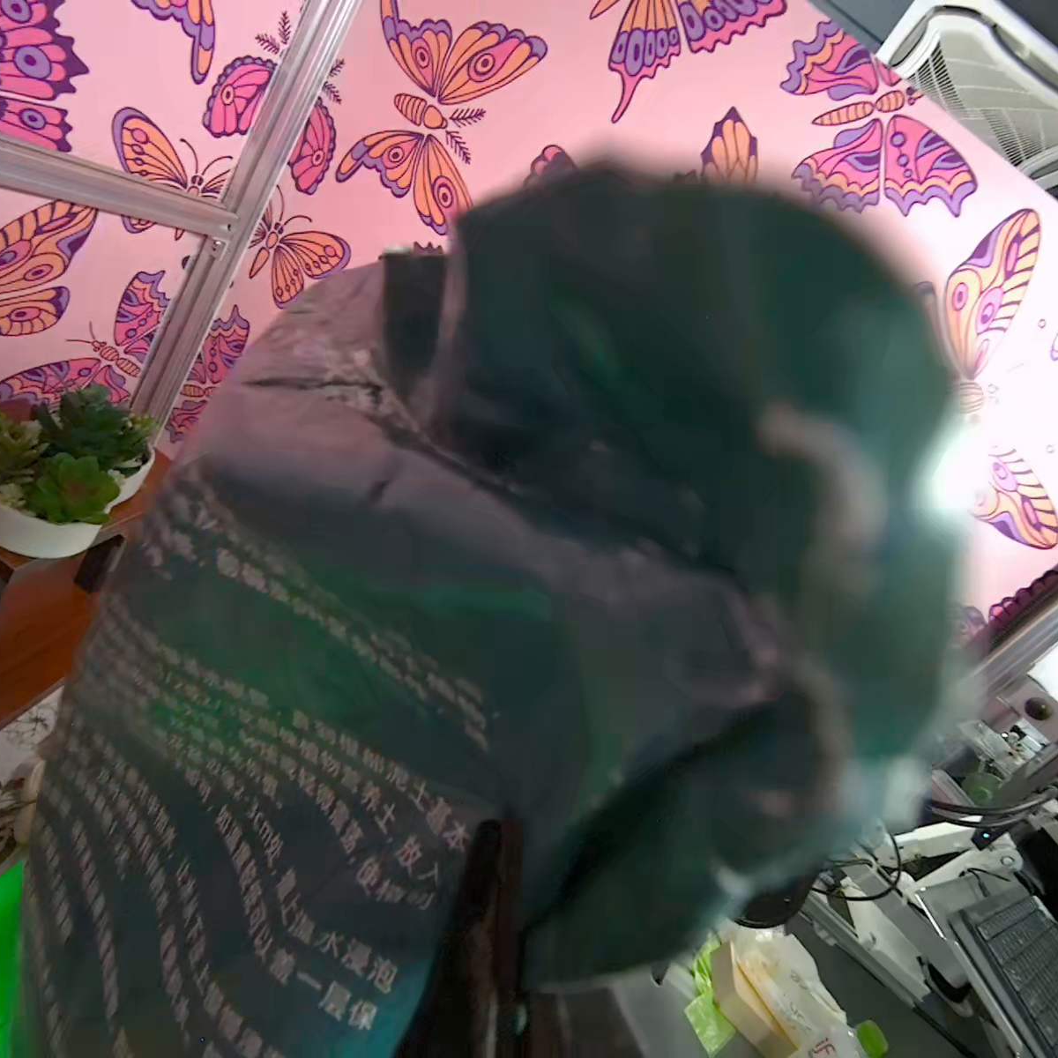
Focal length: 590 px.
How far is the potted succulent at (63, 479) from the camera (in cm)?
43.8
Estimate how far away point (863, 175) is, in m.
0.593
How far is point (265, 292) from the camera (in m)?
0.770
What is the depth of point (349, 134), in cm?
69.9
